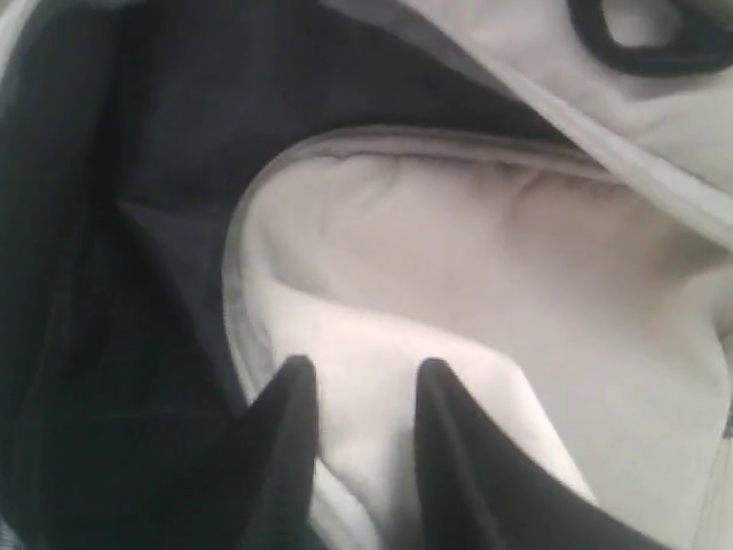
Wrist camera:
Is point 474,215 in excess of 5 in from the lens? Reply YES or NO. YES
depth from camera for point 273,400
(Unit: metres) approx. 0.096 m
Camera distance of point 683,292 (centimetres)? approx. 18.2 cm
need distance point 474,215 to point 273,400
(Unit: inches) approx. 4.1 in
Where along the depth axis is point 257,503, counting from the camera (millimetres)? approx. 68 mm
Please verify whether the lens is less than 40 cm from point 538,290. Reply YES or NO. YES
